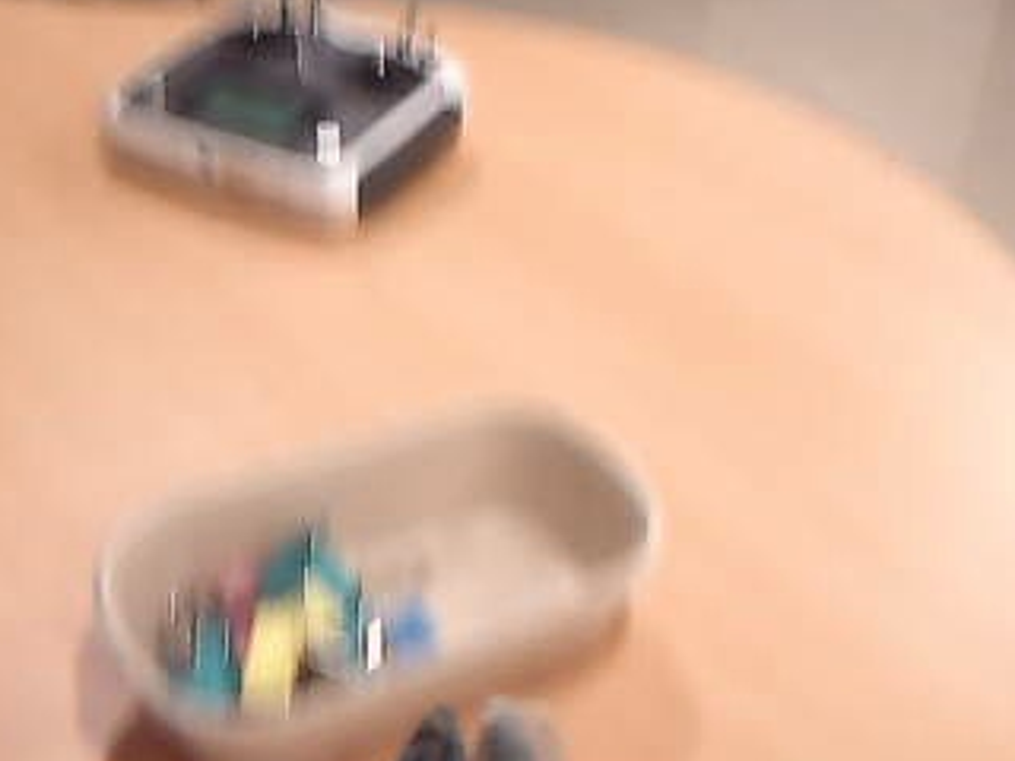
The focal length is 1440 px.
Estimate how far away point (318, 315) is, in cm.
70.2
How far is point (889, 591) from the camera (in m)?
0.562
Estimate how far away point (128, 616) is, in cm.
47.4
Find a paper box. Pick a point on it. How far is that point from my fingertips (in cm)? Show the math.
Where the fingertips would meet: at (457, 743), depth ≈ 9.6 cm
Paper box: at (375, 585), depth ≈ 54.1 cm
Forward = object depth - fingertip depth = 54.1 - 9.6 = 44.5 cm
Right of the fingertips ≈ -7.2 cm
Down from the fingertips ≈ 11.4 cm
Distance = √(forward² + right² + down²) = √(44.5² + (-7.2)² + 11.4²) = 46.5 cm
